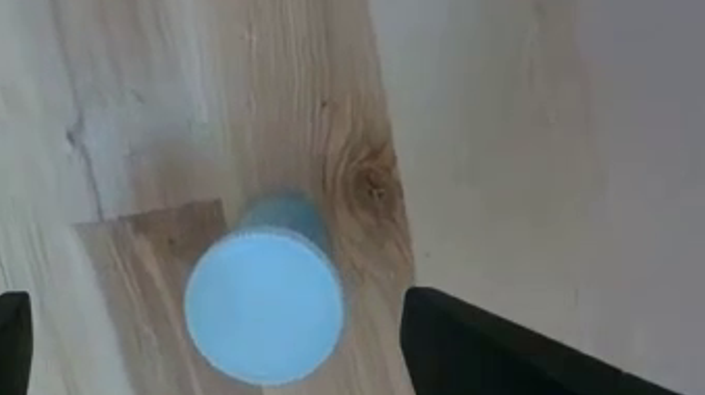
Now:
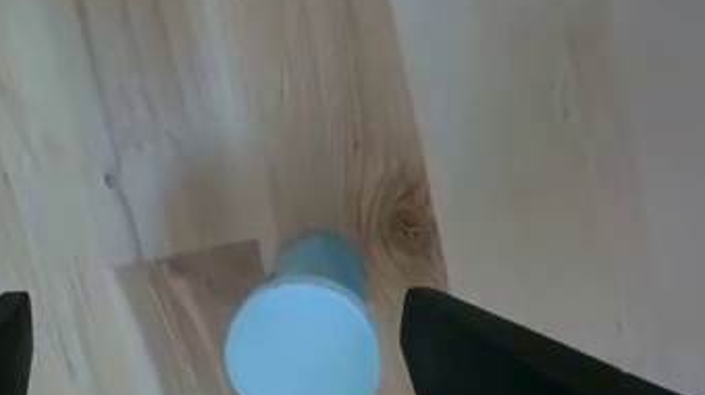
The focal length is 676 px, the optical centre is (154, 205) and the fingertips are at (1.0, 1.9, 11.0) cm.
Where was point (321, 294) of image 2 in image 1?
[282, 244]
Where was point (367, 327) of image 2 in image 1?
[329, 279]
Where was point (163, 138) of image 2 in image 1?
[127, 95]
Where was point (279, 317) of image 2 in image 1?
[241, 269]
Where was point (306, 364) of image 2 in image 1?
[266, 316]
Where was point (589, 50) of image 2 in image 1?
[557, 16]
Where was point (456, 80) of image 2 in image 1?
[425, 41]
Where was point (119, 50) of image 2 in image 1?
[84, 2]
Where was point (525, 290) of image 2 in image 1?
[486, 253]
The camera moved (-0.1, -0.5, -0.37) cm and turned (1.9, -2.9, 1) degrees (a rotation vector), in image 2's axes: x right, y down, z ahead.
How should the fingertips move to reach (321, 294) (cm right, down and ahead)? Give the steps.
Same point in image 1: (282, 244)
Lens distortion: small
Corrected for the turn = (282, 244) rotated by (-1.9, 2.9, -1) degrees = (319, 265)
Parallax in y = 265 - 294 = -29 px
Pixels from centre = 265 - 205 = 60 px
Depth = (focal length * move down - pixels from centre * move ahead) / parallax = (676 * (-0.5) - 60 * (-0.37)) / (-29) = (-338 - (-22.2)) / (-29) = -315.8 / (-29) = 10.9 cm
Right of the camera = (x - centre x) * depth / focal length = (321 - 154) * 10.9 / 676 = 2.7 cm
Down from the camera = (y - centre y) * depth / focal length = (294 - 205) * 10.9 / 676 = 1.4 cm
From the fingertips = (right, down, depth) - fingertips = (2.7, 1.4, 10.9) - (1.0, 1.9, 11.0) = (1.7, -0.5, -0.1) cm
Would the fingertips close on that exact spot? yes
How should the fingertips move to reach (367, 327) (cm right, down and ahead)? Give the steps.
Same point in image 1: (329, 279)
Lens distortion: small
Corrected for the turn = (329, 279) rotated by (-1.9, 2.9, -1) degrees = (368, 300)
Parallax in y = 300 - 327 = -27 px
Pixels from centre = 300 - 205 = 95 px
Depth = (focal length * move down - pixels from centre * move ahead) / parallax = (676 * (-0.5) - 95 * (-0.37)) / (-27) = (-338 - (-35.15)) / (-27) = -302.85 / (-27) = 11.2 cm
Right of the camera = (x - centre x) * depth / focal length = (367 - 154) * 11.2 / 676 = 3.5 cm
Down from the camera = (y - centre y) * depth / focal length = (327 - 205) * 11.2 / 676 = 2.0 cm
From the fingertips = (right, down, depth) - fingertips = (3.5, 2.0, 11.2) - (1.0, 1.9, 11.0) = (2.5, 0.1, 0.2) cm
Would the fingertips close on that exact spot? maybe
